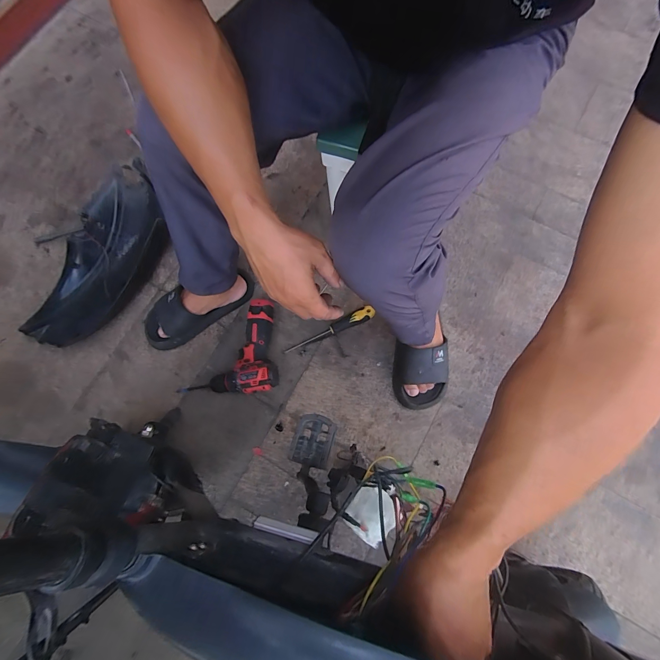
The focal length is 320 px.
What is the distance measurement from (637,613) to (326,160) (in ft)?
3.36

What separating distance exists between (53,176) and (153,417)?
68.6cm

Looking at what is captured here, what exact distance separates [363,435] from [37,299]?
2.674 feet

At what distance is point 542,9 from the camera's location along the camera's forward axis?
0.18m

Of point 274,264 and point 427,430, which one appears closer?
point 274,264

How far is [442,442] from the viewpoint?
68.5cm

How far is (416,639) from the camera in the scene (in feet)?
0.80

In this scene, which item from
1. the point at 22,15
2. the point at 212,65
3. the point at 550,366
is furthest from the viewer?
the point at 22,15

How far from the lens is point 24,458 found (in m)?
0.41

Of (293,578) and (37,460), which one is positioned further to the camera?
(37,460)

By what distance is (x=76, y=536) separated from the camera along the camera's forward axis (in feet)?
0.72

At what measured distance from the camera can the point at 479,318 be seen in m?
0.74

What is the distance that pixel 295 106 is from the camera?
400 millimetres

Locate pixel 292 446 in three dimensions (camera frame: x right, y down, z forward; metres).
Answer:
(-0.067, 0.209, 0.577)

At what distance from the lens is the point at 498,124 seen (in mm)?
337

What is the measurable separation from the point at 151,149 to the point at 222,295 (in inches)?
13.68

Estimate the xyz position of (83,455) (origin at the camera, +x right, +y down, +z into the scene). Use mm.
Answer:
(-235, 119, 307)

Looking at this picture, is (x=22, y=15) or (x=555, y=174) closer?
(x=555, y=174)

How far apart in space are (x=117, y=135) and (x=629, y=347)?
3.733 ft

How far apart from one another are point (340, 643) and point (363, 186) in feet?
1.24

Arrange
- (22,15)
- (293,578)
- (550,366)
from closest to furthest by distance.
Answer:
(550,366), (293,578), (22,15)

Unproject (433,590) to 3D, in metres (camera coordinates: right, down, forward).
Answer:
(0.082, 0.205, 0.254)

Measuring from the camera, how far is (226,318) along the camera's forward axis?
750mm
